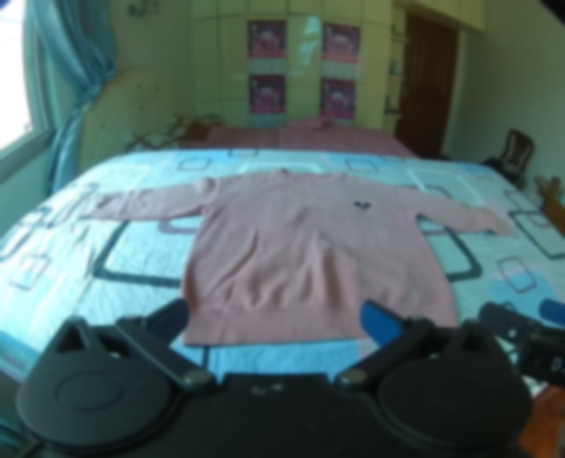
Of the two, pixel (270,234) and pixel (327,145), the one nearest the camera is pixel (270,234).
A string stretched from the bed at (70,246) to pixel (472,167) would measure 1.432 m.
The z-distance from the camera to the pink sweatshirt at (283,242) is 0.506 m.
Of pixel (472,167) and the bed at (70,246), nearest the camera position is the bed at (70,246).
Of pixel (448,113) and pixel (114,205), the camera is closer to pixel (114,205).
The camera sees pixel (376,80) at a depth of 2.276 m.
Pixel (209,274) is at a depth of 0.432 m.
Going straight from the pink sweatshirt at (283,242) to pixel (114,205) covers 0.463 m.
